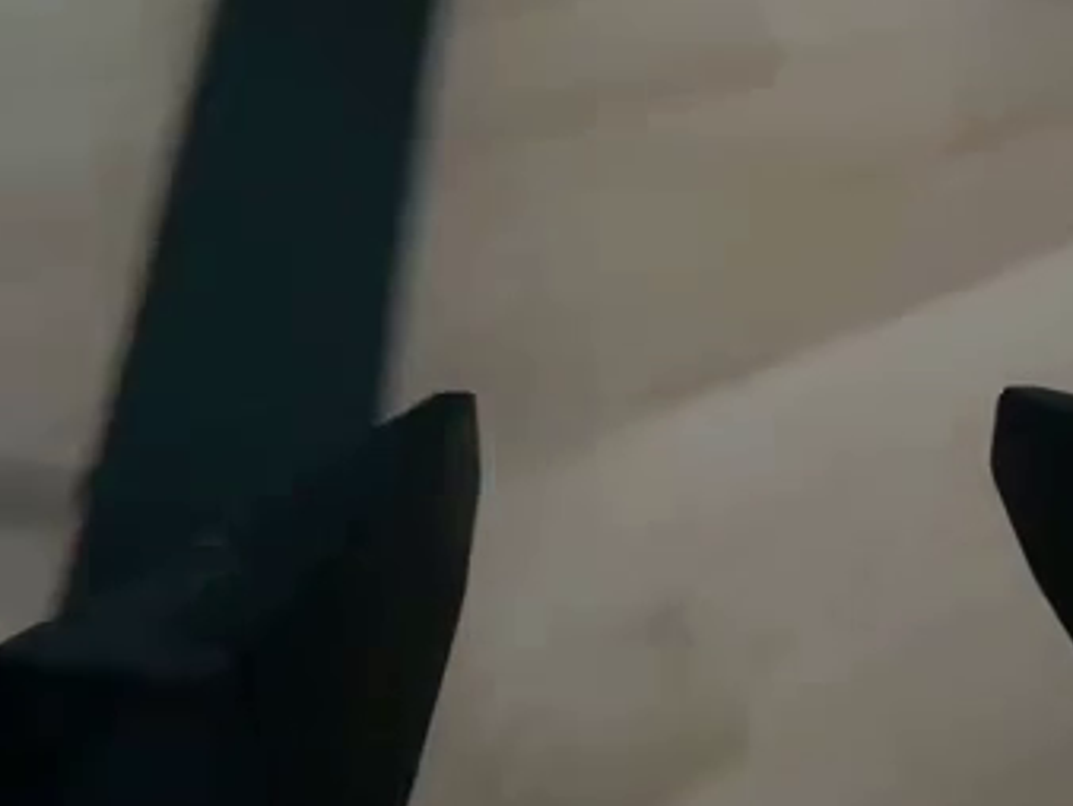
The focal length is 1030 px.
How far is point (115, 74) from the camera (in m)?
0.255
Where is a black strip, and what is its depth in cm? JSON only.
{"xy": [255, 350], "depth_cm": 24.1}
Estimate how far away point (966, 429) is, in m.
0.319
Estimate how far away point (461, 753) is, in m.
0.230
